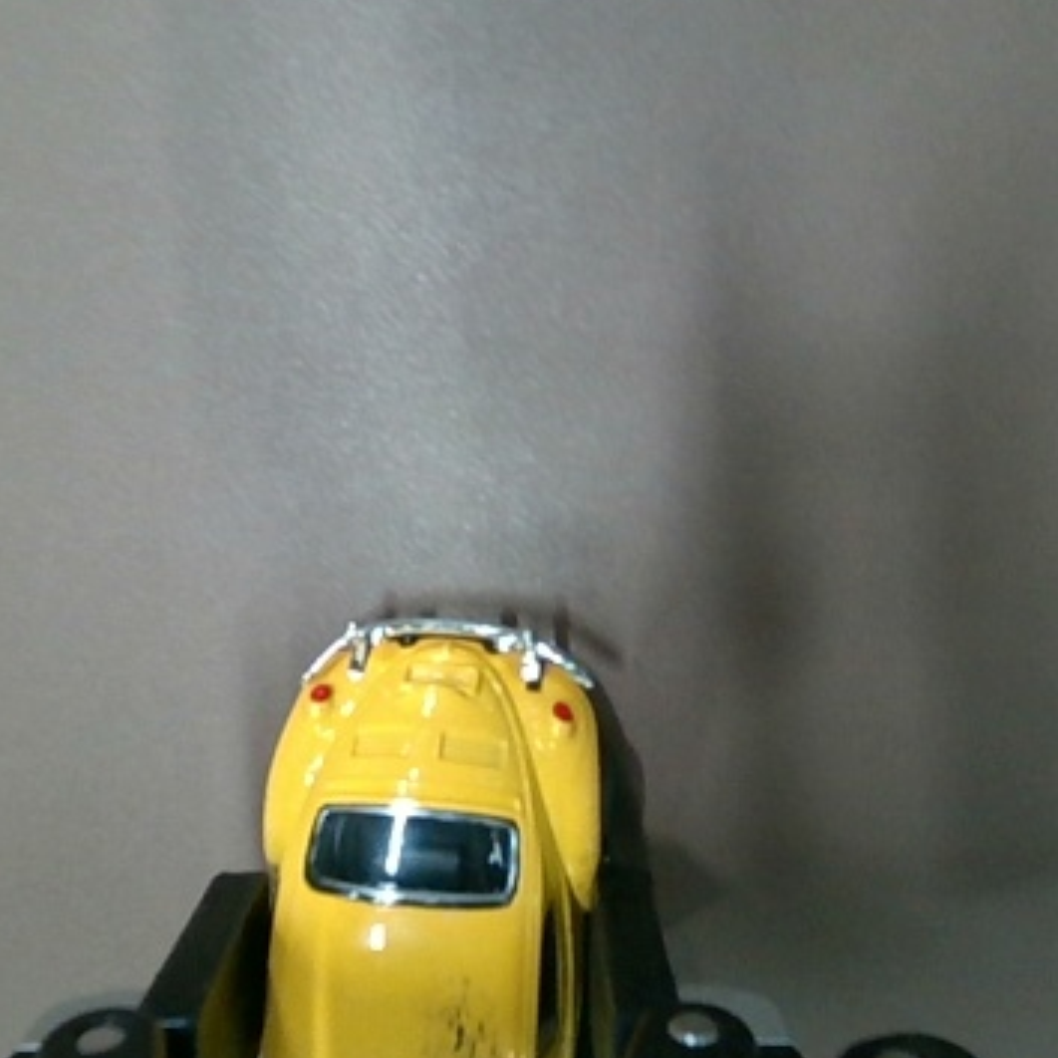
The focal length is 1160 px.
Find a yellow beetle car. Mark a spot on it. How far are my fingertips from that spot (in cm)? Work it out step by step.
Where the fingertips would meet: pixel (426, 932), depth ≈ 16.4 cm
Yellow beetle car: pixel (434, 793), depth ≈ 14.1 cm
Forward = object depth − fingertip depth = 14.1 − 16.4 = -2.3 cm
Right of the fingertips ≈ 0.2 cm
Down from the fingertips ≈ -2.6 cm
Straight-line distance = √(forward² + right² + down²) = √((-2.3)² + 0.2² + (-2.6)²) = 3.5 cm
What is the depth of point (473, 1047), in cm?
13.5
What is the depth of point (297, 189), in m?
0.159
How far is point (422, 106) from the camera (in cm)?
15.4
